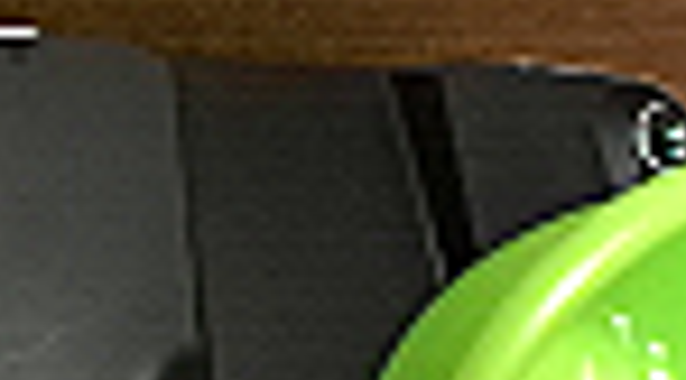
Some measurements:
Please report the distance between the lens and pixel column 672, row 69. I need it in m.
~1.063 m
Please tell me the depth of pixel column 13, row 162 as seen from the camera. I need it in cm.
~43.4 cm
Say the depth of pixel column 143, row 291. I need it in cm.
~44.2 cm
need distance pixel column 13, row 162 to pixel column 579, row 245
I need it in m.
~0.373 m
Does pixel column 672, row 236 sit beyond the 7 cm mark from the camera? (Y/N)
Y
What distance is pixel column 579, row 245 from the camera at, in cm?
~12.7 cm
